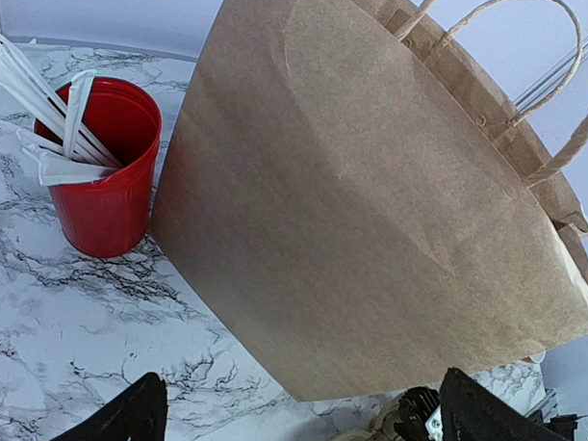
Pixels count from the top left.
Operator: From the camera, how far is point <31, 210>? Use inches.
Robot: 11 inches
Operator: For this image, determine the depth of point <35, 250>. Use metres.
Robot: 0.27 metres
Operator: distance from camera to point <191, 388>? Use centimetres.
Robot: 29 centimetres
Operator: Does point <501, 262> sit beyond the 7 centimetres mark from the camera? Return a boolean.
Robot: true
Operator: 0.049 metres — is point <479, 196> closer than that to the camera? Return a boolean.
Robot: false
